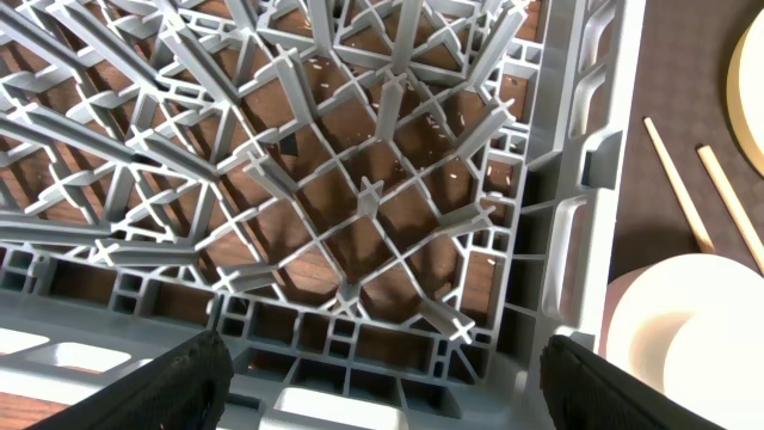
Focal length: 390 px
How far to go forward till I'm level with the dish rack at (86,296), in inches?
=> 5.0 inches.
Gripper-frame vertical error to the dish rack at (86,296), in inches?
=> Down by 3.2 inches.
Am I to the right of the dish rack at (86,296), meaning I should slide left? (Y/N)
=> Y.
